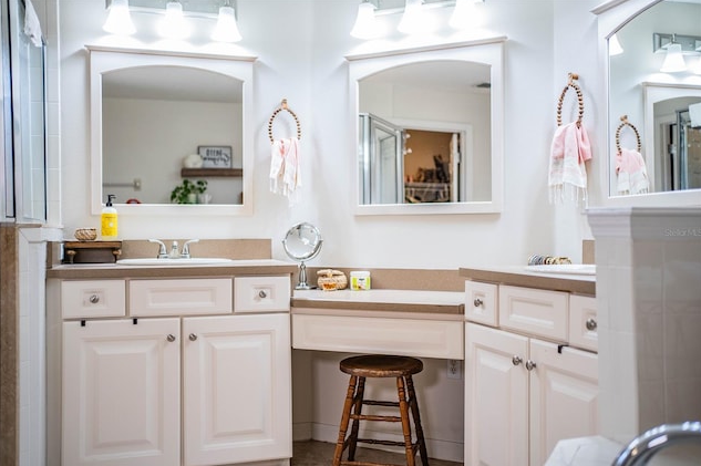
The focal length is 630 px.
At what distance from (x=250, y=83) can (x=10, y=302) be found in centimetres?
149

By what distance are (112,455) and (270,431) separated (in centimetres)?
63

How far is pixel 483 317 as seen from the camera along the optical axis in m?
2.27

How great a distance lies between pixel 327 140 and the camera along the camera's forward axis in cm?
310

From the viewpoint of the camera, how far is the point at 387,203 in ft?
9.75

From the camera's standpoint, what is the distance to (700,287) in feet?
4.58

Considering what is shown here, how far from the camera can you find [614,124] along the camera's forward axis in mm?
2417

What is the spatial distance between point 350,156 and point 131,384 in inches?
55.7

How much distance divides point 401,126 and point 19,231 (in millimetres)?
1650

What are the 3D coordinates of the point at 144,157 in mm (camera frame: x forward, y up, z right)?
(2997, 360, -985)

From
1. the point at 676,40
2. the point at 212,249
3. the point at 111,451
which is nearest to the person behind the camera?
the point at 676,40

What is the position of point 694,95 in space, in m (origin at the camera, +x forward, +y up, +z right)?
(2.03, 0.45, 1.12)

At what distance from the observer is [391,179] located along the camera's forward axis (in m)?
2.96

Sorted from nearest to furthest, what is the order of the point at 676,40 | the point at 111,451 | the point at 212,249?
the point at 676,40, the point at 111,451, the point at 212,249

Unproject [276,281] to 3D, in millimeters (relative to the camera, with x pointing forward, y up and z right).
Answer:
(2607, -203, -308)

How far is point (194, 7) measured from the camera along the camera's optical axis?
3022 millimetres

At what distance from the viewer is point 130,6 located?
2985mm

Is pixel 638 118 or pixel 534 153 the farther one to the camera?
pixel 534 153

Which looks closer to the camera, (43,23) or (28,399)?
(28,399)

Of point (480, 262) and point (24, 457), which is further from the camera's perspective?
point (480, 262)

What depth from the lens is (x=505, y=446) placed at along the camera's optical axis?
2150 mm

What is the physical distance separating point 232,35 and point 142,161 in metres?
0.74

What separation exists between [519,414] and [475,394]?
26cm
